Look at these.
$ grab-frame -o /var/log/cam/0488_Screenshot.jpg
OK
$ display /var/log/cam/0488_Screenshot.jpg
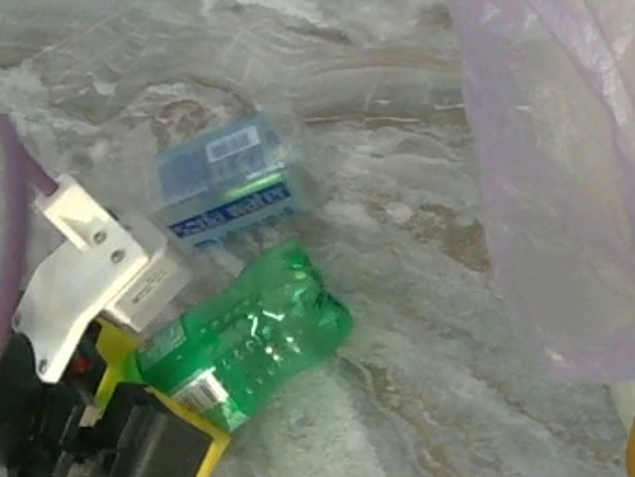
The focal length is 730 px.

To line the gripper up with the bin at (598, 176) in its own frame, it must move 2 cm up.
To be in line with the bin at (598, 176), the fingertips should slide 5 cm right.
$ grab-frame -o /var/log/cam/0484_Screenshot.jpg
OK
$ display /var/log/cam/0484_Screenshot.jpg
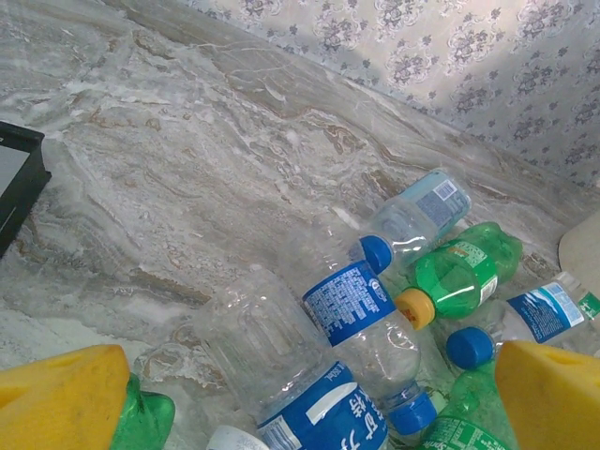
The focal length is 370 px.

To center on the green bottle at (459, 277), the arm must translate right.
